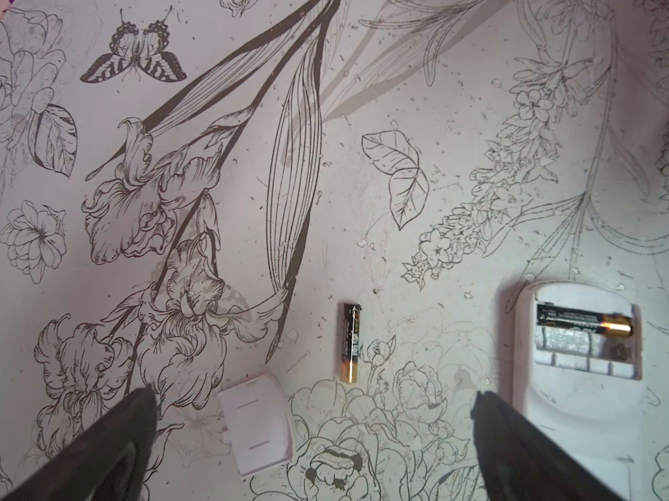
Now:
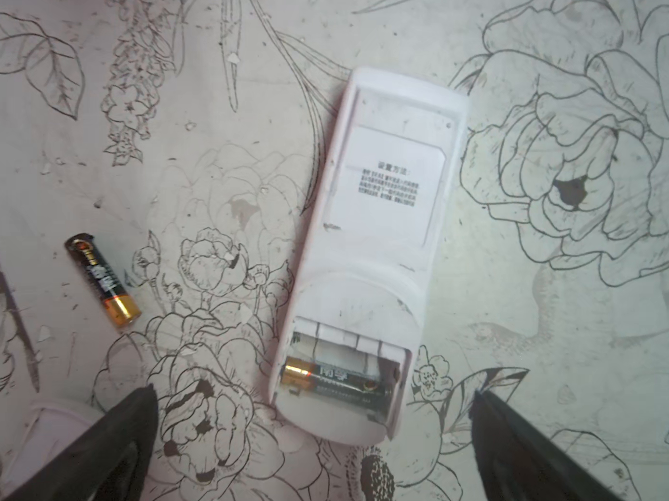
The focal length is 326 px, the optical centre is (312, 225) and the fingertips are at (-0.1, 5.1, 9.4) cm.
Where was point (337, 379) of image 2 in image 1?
out of view
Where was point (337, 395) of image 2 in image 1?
out of view
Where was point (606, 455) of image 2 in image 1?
out of view
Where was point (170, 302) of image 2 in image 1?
[375, 390]
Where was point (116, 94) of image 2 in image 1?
[435, 236]
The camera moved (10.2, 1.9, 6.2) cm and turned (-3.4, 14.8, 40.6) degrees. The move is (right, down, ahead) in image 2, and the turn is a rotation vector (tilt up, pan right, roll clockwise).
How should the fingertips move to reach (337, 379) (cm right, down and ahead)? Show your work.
In image 1: out of view, so can't triangulate
Estimated depth ≈ 14.1 cm
Right of the camera ≈ 1.1 cm
Down from the camera ≈ 6.3 cm
Offset = (right, down, depth) - fingertips = (1.1, 6.3, 14.1) - (-0.1, 5.1, 9.4) = (1.2, 1.2, 4.7) cm
If I closed now, would that point be between the fingertips? no
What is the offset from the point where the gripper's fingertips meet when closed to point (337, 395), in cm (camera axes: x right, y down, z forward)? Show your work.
In image 1: out of view, so can't triangulate
Estimated depth ≈ 13.9 cm
Right of the camera ≈ 1.1 cm
Down from the camera ≈ 6.8 cm
Offset = (right, down, depth) - fingertips = (1.1, 6.8, 13.9) - (-0.1, 5.1, 9.4) = (1.2, 1.7, 4.5) cm
If I closed now, would that point be between the fingertips? no
